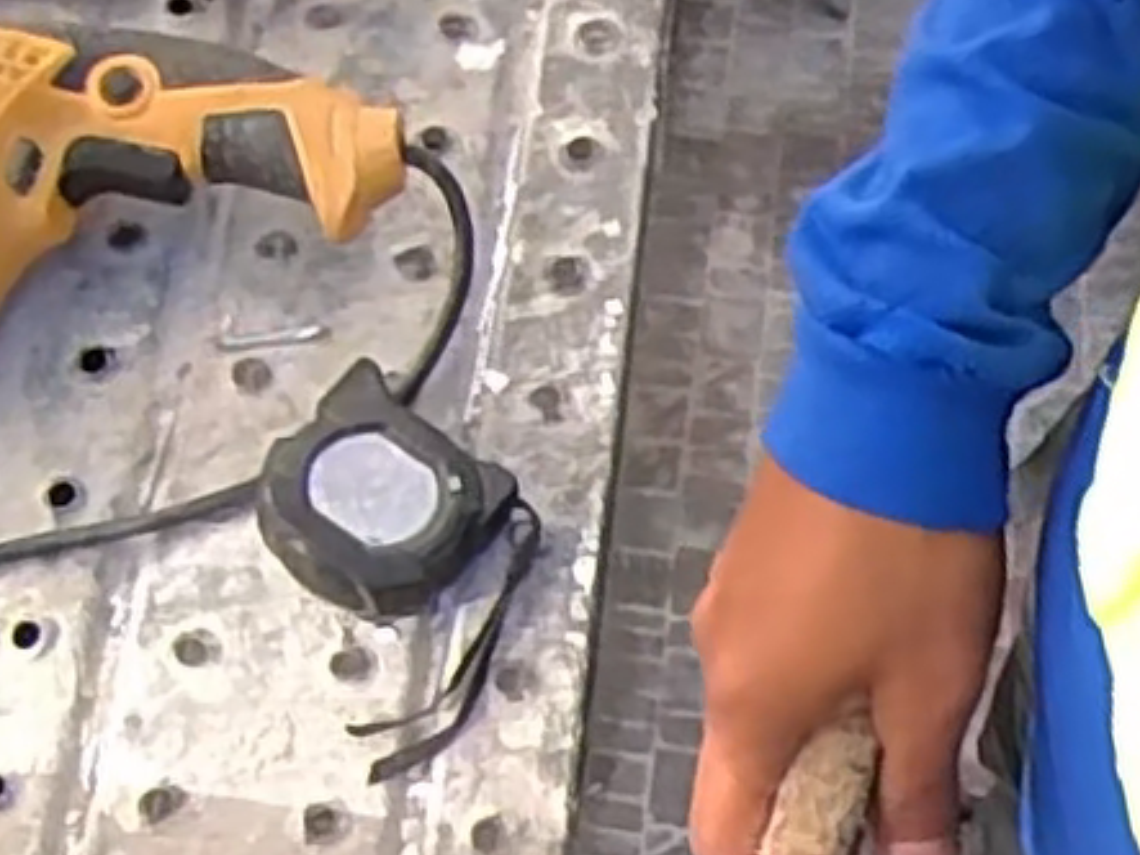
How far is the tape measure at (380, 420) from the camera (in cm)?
50.1
